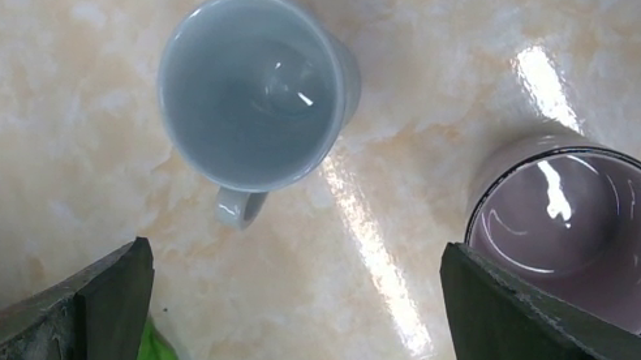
In comparison with the purple mug at (577, 222), is the light blue mug at (259, 81) positioned left or right in the photo?
left
Compared with 7 inches, is the light blue mug at (259, 81) wider?
No
quick one: in the image, would the light blue mug at (259, 81) go down or up to get to the purple mug at (577, 222)?
down
